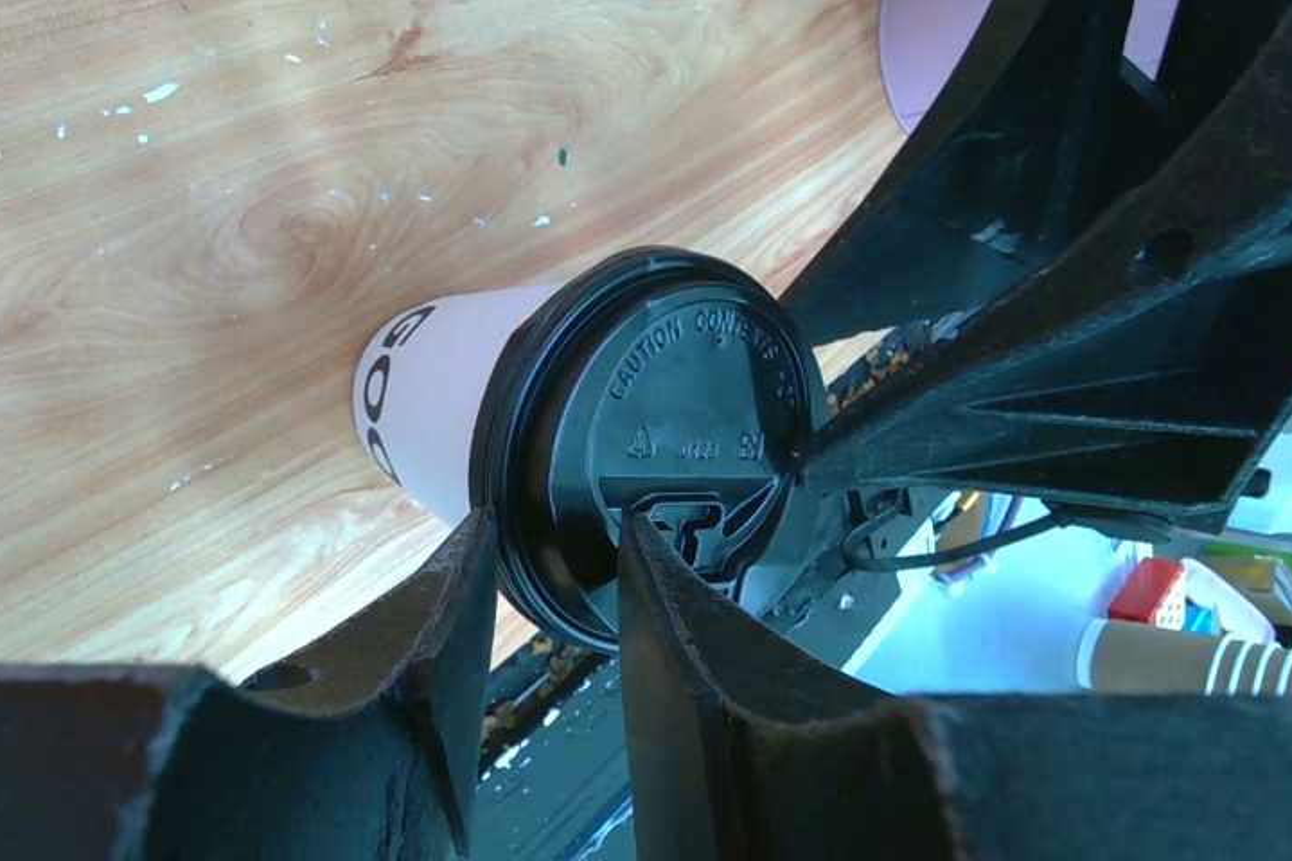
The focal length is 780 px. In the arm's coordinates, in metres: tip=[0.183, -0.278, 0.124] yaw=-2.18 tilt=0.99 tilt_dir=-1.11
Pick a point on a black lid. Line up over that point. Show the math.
Black lid: pixel (653, 403)
Spot straight below the gripper: (556, 527)
Error right in the image ≈ 0.019 m
Error up in the image ≈ 0.025 m
Image right, in the arm's axes = (cos(yaw), sin(yaw)) = (cos(-2.18), sin(-2.18)) = (-0.572, -0.820)
Image up, in the arm's axes = (-sin(yaw), cos(yaw)) = (0.820, -0.572)
Move = error right × image right + error up × image up = 0.019 × (-0.572, -0.820) + 0.025 × (0.820, -0.572) = (0.010, -0.030) m
New position = tip + move = (0.183, -0.278) + (0.010, -0.030) = (0.193, -0.308) m
Length of the move = √(0.010² + (-0.030)²) = 0.032 m
Lined up to begin with (within 0.02 m)? 0.032 ≥ 0.02, so no
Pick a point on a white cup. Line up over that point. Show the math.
White cup: pixel (430, 358)
Spot straight below the gripper: (556, 527)
Error right in the image ≈ 0.005 m (as if seen from straight overhead; perspective puts the point's pixel left of the landing spot)
Error up in the image ≈ 0.034 m
Image right, in the arm's axes = (cos(yaw), sin(yaw)) = (cos(-2.18), sin(-2.18)) = (-0.572, -0.820)
Image up, in the arm's axes = (-sin(yaw), cos(yaw)) = (0.820, -0.572)
Move = error right × image right + error up × image up = 0.005 × (-0.572, -0.820) + 0.034 × (0.820, -0.572) = (0.025, -0.024) m
New position = tip + move = (0.183, -0.278) + (0.025, -0.024) = (0.208, -0.302) m
Length of the move = √(0.025² + (-0.024)²) = 0.035 m
Lined up to begin with (within 0.02 m)? 0.035 ≥ 0.02, so no
